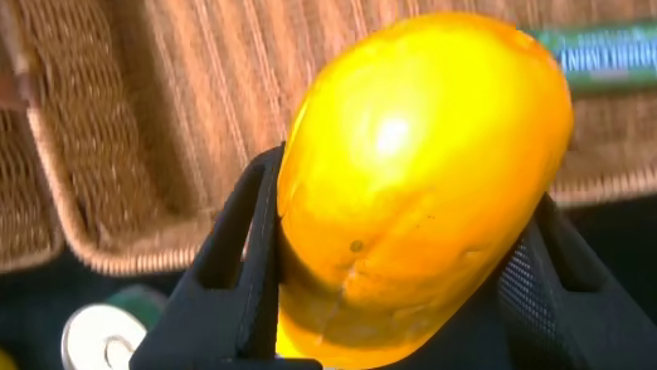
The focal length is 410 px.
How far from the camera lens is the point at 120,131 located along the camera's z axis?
0.239 metres

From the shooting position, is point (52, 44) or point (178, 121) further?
point (178, 121)

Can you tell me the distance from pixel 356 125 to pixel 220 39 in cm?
18.2

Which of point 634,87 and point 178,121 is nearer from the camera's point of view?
point 634,87

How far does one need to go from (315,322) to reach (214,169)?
16.3 cm

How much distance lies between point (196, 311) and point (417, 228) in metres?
0.047

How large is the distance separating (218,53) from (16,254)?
17.3 centimetres

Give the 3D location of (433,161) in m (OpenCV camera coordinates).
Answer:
(0.020, -0.004, 0.075)

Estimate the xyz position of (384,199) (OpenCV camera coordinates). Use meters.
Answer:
(0.011, 0.003, 0.080)

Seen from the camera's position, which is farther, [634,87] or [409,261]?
[634,87]

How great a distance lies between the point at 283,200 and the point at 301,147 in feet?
0.051

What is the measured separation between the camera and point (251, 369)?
70 mm

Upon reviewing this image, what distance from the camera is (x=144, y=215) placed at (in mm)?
243

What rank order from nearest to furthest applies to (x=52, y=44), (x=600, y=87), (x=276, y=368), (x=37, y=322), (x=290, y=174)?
1. (x=276, y=368)
2. (x=290, y=174)
3. (x=600, y=87)
4. (x=52, y=44)
5. (x=37, y=322)

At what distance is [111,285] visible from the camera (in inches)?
11.52

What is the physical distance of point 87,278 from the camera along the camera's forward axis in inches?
11.66

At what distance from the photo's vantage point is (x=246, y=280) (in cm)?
8.9

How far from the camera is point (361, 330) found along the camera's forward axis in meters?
0.106

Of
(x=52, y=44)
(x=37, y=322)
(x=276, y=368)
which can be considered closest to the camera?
(x=276, y=368)

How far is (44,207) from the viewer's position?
0.276 m

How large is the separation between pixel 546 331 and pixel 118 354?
0.841ft

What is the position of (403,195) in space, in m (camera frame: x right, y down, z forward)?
(0.015, 0.002, 0.078)

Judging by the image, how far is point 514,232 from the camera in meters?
0.089
